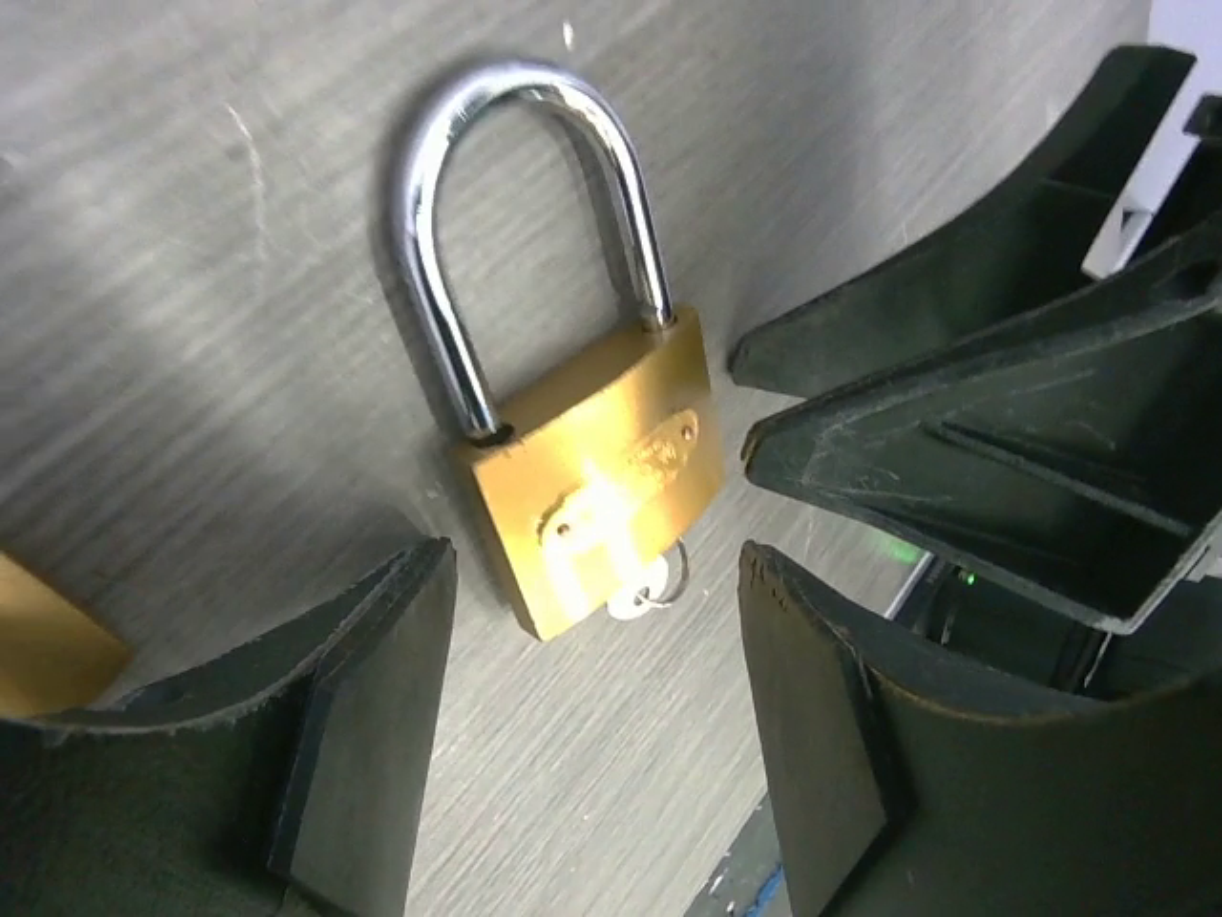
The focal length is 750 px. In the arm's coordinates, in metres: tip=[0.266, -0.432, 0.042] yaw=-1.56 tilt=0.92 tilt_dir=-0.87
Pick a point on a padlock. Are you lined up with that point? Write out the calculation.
Padlock: at (596, 467)
Going straight down, the gripper lands at: (561, 538)
Error right in the picture: about 0.009 m
Error up in the picture: about 0.013 m
Picture right, in the arm's axes = (cos(yaw), sin(yaw)) = (cos(-1.56), sin(-1.56)) = (0.011, -1.000)
Picture up, in the arm's axes = (-sin(yaw), cos(yaw)) = (1.000, 0.011)
Move = error right * picture right + error up * picture up = 0.009 * (0.011, -1.000) + 0.013 * (1.000, 0.011) = (0.013, -0.009) m
Goal = tip + move = (0.266, -0.432) + (0.013, -0.009) = (0.279, -0.441) m
Distance to move = sqrt(0.013^2 + (-0.009)^2) = 0.016 m
Lined up (within 0.02 m)? 0.016 < 0.02, so yes
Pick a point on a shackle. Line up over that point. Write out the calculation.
Shackle: at (503, 81)
Going straight down, the gripper lands at: (561, 538)
Error right in the picture: about -0.005 m
Error up in the picture: about 0.086 m
Picture right, in the arm's axes = (cos(yaw), sin(yaw)) = (cos(-1.56), sin(-1.56)) = (0.011, -1.000)
Picture up, in the arm's axes = (-sin(yaw), cos(yaw)) = (1.000, 0.011)
Move = error right * picture right + error up * picture up = -0.005 * (0.011, -1.000) + 0.086 * (1.000, 0.011) = (0.086, 0.006) m
Goal = tip + move = (0.266, -0.432) + (0.086, 0.006) = (0.352, -0.426) m
Distance to move = sqrt(0.086^2 + 0.006^2) = 0.086 m
Lined up before the move (within 0.02 m)? 0.086 >= 0.02, so no
